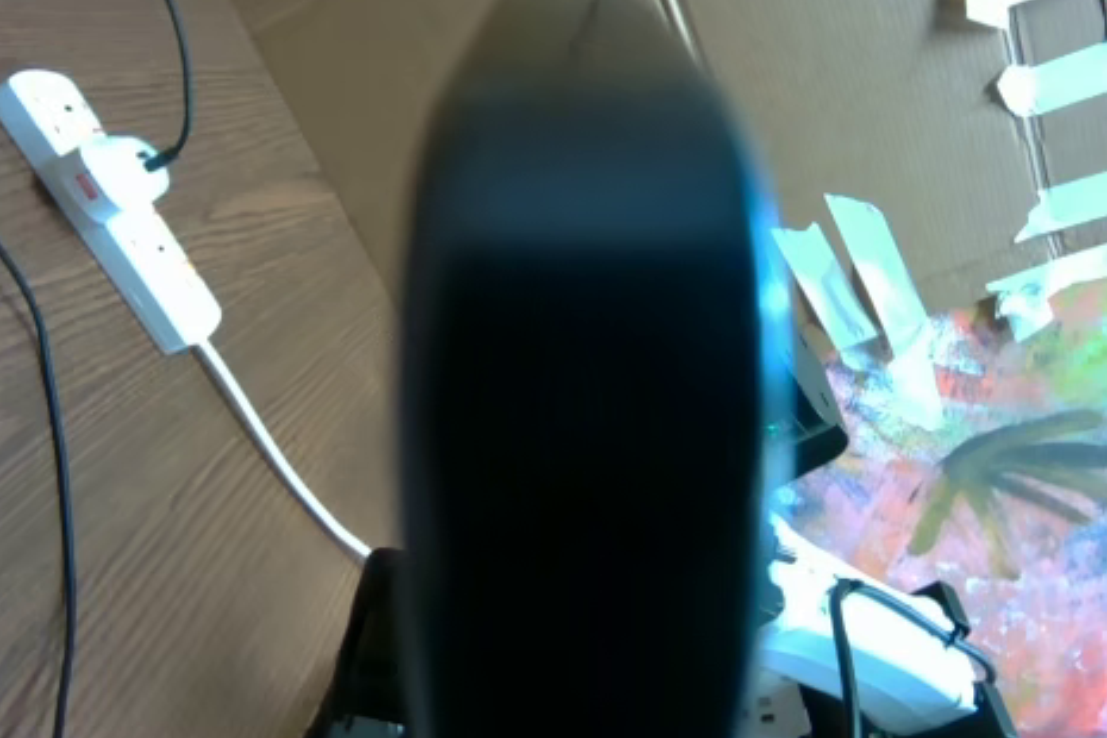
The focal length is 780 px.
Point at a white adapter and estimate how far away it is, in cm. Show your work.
Location: (89, 165)
Edge pixels: (78, 230), (162, 171)
Span in the image = sqrt((162 - 78)^2 + (230 - 171)^2) = 103 px
Actual span: about 6.9 cm
Depth = focal length * actual span / span in the image = 780 * 6.9 / 103 = 52.3 cm
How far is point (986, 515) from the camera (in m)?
1.059
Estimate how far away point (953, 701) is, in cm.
40.2
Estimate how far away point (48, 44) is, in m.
0.571
